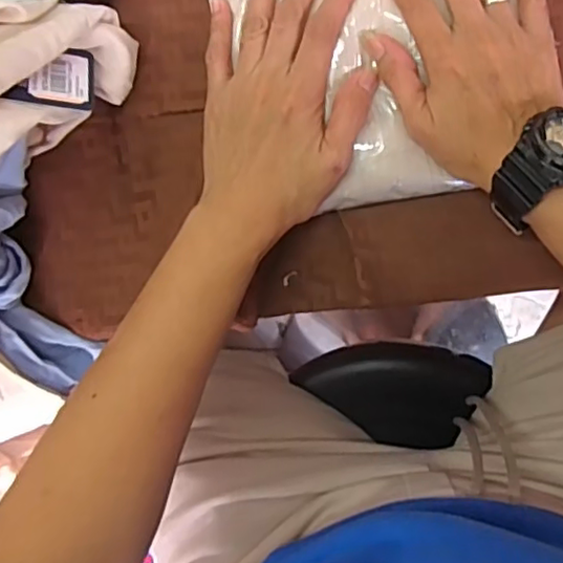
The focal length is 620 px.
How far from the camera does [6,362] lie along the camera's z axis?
16.72 inches

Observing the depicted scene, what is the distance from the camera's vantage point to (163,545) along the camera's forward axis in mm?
521

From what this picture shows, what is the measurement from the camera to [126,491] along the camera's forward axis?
1.100ft

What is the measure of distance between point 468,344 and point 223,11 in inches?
30.20

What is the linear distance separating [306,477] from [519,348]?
21.7cm

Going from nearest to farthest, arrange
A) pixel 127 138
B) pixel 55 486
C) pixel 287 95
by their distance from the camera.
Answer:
pixel 55 486 < pixel 287 95 < pixel 127 138

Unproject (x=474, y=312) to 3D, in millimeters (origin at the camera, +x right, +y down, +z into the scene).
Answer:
(320, 45, 1032)

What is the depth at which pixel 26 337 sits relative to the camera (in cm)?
43.2

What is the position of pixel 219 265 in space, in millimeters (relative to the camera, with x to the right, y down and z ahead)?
(-34, -11, 357)

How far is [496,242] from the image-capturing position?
1.284 ft

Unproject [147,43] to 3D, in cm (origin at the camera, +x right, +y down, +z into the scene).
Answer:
(-9.0, -16.1, 40.4)

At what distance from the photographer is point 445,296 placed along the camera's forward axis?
410 mm

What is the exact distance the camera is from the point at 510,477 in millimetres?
460

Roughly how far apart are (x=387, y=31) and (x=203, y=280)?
0.186 m

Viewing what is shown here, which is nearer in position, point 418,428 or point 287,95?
point 287,95

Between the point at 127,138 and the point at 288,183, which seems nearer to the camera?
the point at 288,183

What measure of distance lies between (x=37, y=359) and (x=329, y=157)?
0.233m

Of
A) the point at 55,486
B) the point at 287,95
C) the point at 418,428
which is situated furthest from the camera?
the point at 418,428

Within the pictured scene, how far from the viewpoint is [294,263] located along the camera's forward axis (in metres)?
0.415

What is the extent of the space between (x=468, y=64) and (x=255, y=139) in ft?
0.436

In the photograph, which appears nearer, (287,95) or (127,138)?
(287,95)

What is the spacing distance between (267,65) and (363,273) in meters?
0.146

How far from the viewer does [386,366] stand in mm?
611
